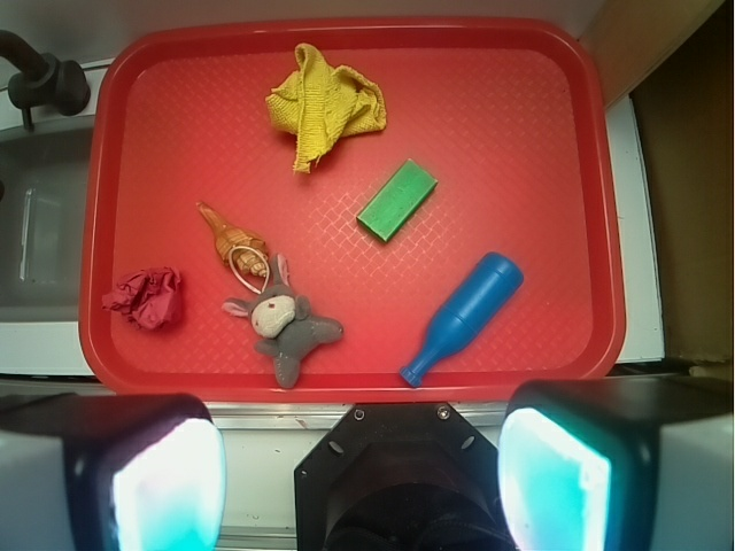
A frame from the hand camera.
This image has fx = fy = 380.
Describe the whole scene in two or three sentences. A red tray holds a yellow cloth, a green block, a blue bottle-shaped object, a spiral shell, a grey donkey plush and a crumpled piece of pinkish-red material. Part of a grey sink with a dark tap is visible on the left. The gripper's dark parts, with bright glowing areas, show along the bottom.
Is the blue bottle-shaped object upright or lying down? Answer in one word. Lying
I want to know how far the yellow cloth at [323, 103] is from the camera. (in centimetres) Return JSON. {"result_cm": 27.6}
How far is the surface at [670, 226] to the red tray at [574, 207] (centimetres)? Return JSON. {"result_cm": 7.5}
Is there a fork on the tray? No, there isn't a fork.
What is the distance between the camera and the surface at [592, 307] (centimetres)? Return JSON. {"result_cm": 28.7}
